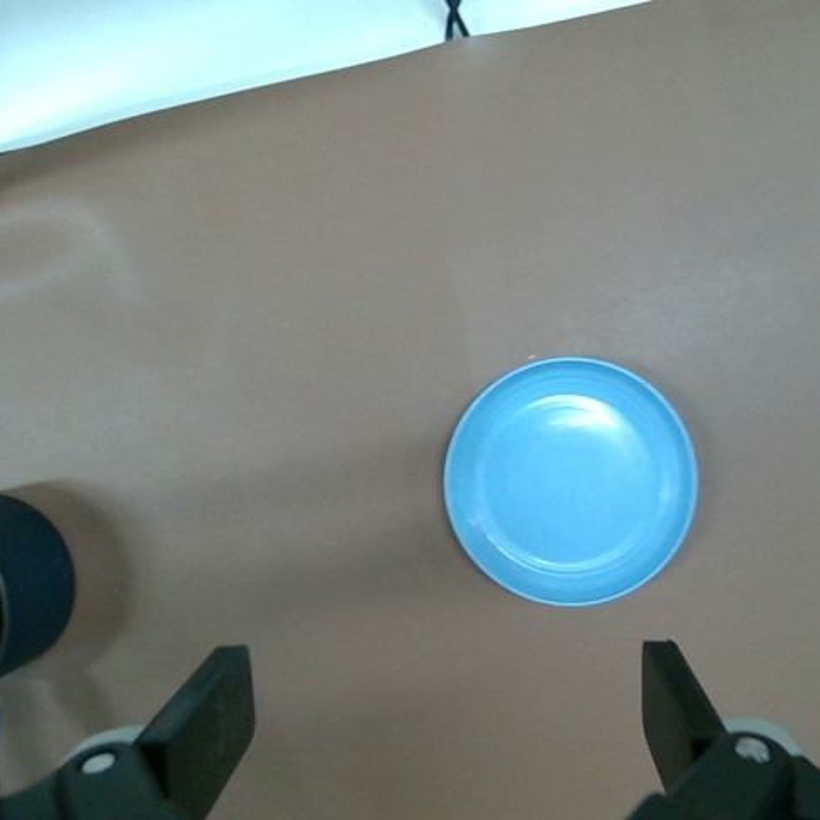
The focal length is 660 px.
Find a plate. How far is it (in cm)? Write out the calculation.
Position in the image: (573, 477)
Edge pixels: (445, 482), (697, 482)
Apparent size = 697 - 445 = 252 px
Physical size ≈ 19.9 cm
Distance from the camera = focal length · physical size / apparent size = 660 · 19.9 / 252 = 52.1 cm
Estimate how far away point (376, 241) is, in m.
0.55
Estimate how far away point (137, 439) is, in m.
0.57
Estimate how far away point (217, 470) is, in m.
0.57
